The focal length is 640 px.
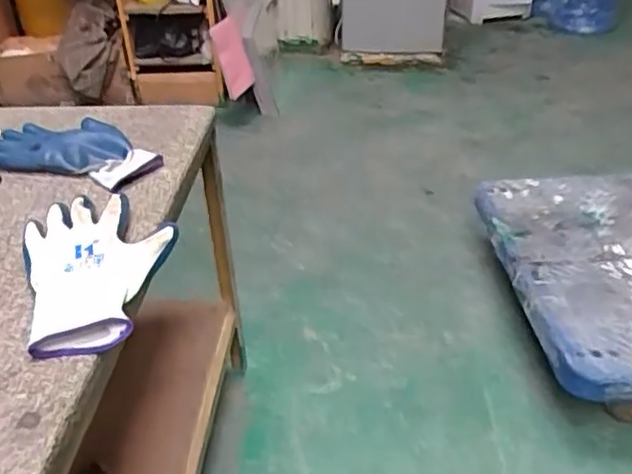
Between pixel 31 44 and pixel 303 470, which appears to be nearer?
pixel 303 470

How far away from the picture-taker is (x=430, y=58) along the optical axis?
248.8cm

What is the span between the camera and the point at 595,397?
0.95 m

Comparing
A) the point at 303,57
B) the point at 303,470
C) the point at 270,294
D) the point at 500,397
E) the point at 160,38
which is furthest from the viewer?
the point at 303,57

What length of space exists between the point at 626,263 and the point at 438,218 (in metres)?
0.49

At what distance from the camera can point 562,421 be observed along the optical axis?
110.5 cm

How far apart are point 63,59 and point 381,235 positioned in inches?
47.44

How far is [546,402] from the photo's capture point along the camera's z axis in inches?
44.80

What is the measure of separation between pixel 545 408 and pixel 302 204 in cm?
81.1

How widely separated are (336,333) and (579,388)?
0.46 meters

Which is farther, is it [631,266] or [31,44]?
[31,44]

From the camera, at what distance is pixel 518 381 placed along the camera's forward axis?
1.18 meters

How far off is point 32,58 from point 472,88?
4.859ft

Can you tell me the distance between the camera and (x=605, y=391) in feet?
3.12

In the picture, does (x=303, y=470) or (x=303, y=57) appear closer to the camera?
(x=303, y=470)

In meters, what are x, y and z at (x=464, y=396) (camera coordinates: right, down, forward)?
(0.262, 0.283, 1.152)

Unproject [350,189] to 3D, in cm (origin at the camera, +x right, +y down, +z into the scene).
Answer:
(9.3, -12.8, 174.1)

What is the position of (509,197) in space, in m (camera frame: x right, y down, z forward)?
(0.403, -0.082, 1.362)

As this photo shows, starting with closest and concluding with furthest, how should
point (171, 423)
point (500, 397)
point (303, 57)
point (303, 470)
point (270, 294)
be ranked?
point (171, 423) < point (303, 470) < point (500, 397) < point (270, 294) < point (303, 57)

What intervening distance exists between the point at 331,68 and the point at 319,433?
166.5cm

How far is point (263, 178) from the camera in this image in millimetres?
1691

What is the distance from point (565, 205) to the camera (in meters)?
1.33

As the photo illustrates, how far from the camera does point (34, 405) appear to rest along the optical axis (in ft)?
1.51
